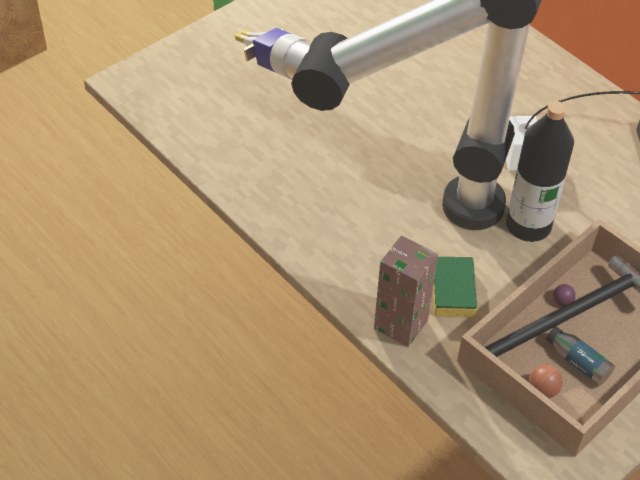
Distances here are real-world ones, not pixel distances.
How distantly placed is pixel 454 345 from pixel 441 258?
0.17 meters

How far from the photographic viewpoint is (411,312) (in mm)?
2047

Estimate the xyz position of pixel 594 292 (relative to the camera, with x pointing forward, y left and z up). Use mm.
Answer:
(2129, -482, -92)

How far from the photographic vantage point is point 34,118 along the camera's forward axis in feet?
12.37

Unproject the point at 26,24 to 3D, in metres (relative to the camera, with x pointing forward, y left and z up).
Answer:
(3.841, 0.931, 0.683)

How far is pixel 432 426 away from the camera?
310.6cm

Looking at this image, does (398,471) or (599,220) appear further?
(398,471)

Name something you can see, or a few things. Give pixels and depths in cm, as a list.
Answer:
- hammer (572, 308): 211.0 cm

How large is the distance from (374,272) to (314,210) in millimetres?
185

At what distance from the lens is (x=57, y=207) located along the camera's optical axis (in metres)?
3.54

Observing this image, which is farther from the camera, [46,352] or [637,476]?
[46,352]

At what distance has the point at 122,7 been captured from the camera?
13.480ft

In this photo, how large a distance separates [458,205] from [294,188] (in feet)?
1.05

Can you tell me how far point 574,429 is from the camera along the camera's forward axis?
195.1 centimetres

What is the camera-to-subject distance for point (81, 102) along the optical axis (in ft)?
12.53

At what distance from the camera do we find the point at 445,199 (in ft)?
7.55

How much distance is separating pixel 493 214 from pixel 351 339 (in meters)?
0.37
